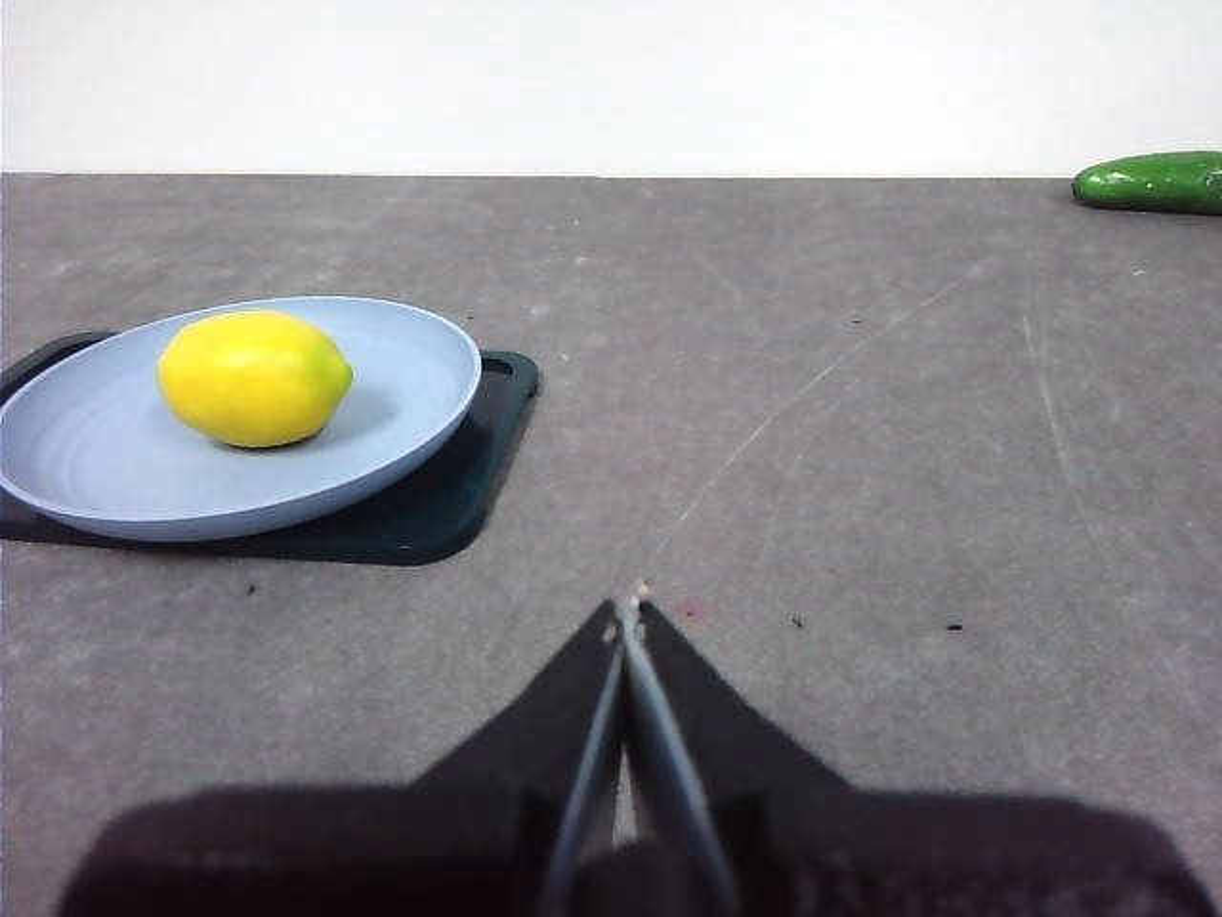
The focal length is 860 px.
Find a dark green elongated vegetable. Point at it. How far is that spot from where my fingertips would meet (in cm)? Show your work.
Where the fingertips would meet: pixel (633, 662), depth ≈ 12.3 cm
Dark green elongated vegetable: pixel (1180, 182), depth ≈ 60.1 cm
Forward = object depth − fingertip depth = 60.1 − 12.3 = 47.8 cm
Right of the fingertips ≈ 38.5 cm
Down from the fingertips ≈ -22.0 cm
Distance = √(forward² + right² + down²) = √(47.8² + 38.5² + (-22.0)²) = 65.2 cm
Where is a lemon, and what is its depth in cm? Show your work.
Position in the image: (252, 377)
Edge pixels: (219, 440), (282, 314)
Size in the image = √((282 − 219)² + (440 − 314)²) = 141 px
Real size ≈ 5.8 cm
Distance from the camera = focal length × real size ÷ size in the image = 860 × 5.8 ÷ 141 = 35.4 cm
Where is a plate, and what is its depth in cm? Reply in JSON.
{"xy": [96, 449], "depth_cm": 36.9}
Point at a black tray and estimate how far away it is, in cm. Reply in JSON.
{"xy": [426, 516], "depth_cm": 33.9}
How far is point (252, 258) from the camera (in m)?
0.587
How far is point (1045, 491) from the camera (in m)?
0.353
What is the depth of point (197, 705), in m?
0.271
